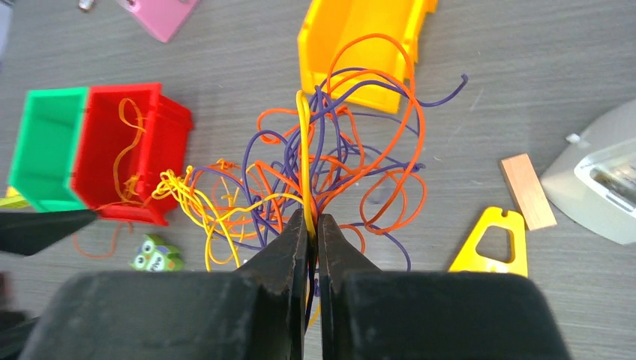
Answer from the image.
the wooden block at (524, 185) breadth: 2.8 cm.
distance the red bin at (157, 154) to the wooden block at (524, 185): 42.4 cm.
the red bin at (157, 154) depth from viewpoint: 41.1 cm.
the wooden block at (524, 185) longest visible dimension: 7.5 cm.
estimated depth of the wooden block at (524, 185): 32.5 cm.
